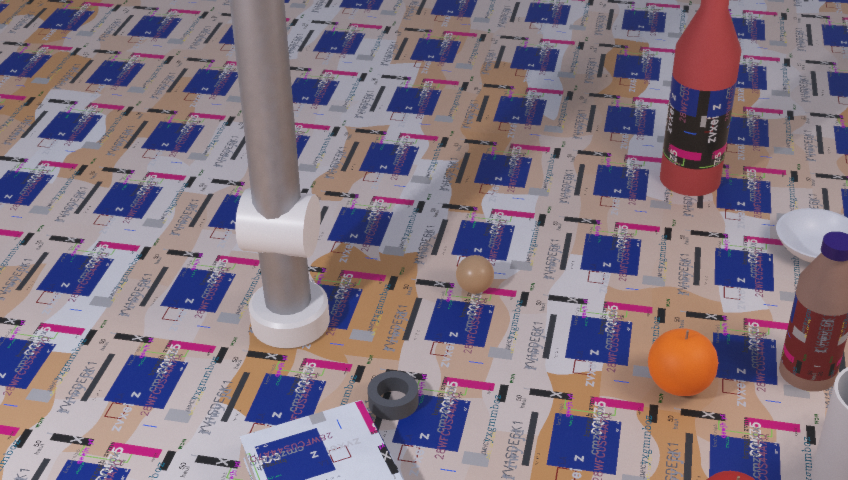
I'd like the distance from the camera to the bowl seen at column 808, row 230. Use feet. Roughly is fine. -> It's 5 ft away.
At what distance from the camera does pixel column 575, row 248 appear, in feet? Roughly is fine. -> Maybe 5 ft.
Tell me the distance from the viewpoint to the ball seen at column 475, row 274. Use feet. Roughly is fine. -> Maybe 4 ft.
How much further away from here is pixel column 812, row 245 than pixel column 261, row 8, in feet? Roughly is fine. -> Looks like 1 ft.
